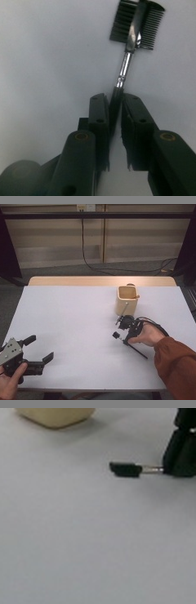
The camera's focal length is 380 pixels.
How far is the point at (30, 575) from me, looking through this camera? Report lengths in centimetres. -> 24.1 cm
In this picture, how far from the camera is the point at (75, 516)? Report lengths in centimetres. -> 30.4 cm
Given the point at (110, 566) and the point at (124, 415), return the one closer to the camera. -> The point at (110, 566)
